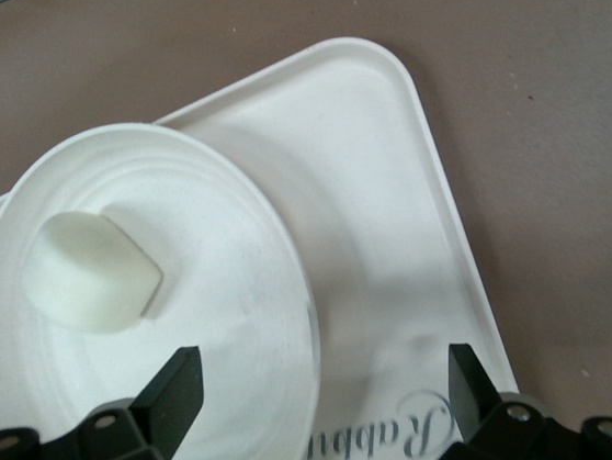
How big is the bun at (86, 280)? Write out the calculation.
Real size ~ 5.1 cm
Endpoints: (63, 324), (116, 226)
Size in pixels = sqrt((116 - 63)**2 + (324 - 226)**2) = 111 px
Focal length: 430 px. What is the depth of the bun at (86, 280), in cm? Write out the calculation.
Distance from the camera = focal length * real size / size in pixels = 430 * 5.1 / 111 = 19.8 cm
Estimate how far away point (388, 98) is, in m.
0.184
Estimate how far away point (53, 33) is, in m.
0.244
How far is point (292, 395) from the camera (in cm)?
19.5
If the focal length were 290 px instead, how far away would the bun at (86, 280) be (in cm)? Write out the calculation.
Distance from the camera = focal length * real size / size in pixels = 290 * 5.1 / 111 = 13.3 cm
